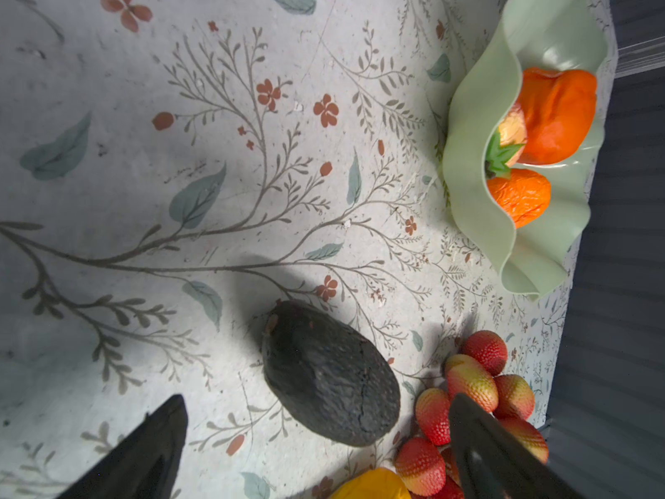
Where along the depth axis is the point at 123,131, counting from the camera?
Estimated at 9.9 centimetres.
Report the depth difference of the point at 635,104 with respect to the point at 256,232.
The point at 635,104 is 48.5 centimetres farther back.
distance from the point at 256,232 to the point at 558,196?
~31.2 centimetres
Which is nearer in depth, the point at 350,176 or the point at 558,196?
the point at 350,176
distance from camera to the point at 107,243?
About 10.0 centimetres.
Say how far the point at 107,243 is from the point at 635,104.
They're about 93.2 centimetres apart.
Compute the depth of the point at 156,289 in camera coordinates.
11.2 centimetres or so.
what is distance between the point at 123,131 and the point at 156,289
About 5.8 centimetres.
